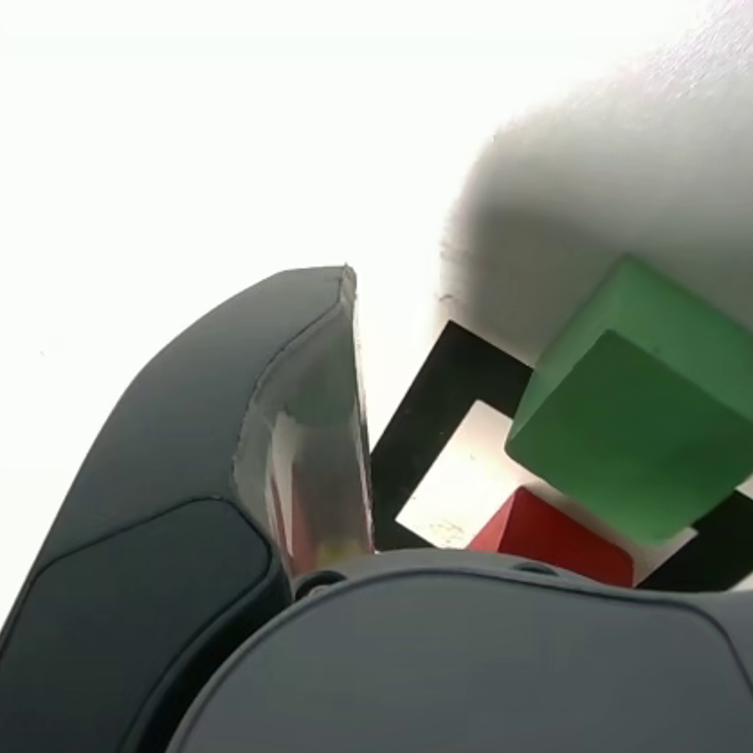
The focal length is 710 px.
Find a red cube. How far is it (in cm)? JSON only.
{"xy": [552, 535], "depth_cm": 20.0}
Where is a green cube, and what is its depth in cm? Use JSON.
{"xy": [653, 400], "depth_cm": 13.7}
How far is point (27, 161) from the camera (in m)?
0.230
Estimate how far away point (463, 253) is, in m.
0.183
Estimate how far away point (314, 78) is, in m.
0.176
